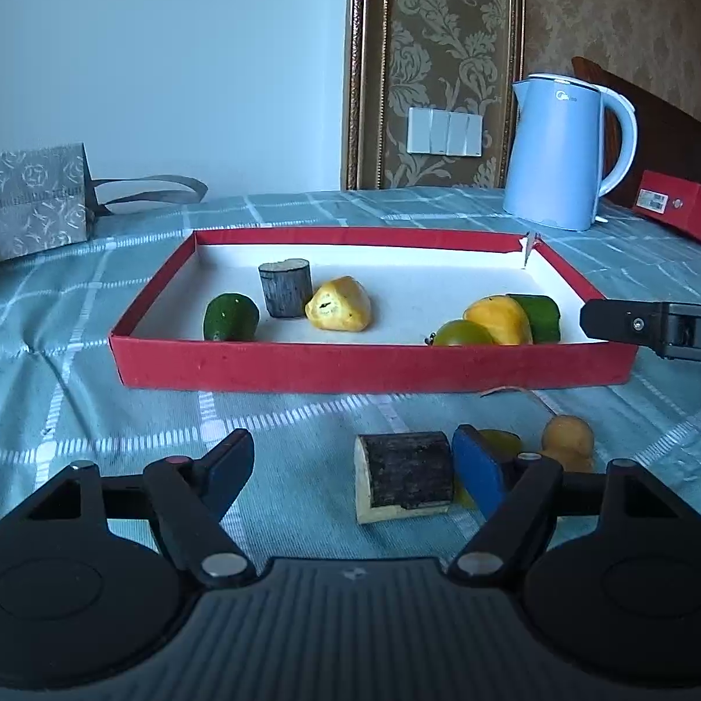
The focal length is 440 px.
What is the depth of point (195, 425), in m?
0.21
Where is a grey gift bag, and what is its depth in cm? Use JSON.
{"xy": [10, 201], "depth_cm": 36.7}
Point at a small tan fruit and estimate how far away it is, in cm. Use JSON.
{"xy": [568, 440], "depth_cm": 17.8}
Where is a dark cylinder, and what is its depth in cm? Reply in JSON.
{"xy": [286, 289], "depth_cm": 28.6}
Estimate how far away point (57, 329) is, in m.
0.27
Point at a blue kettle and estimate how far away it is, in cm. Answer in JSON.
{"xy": [562, 155], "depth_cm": 54.9}
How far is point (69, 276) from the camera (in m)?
0.36
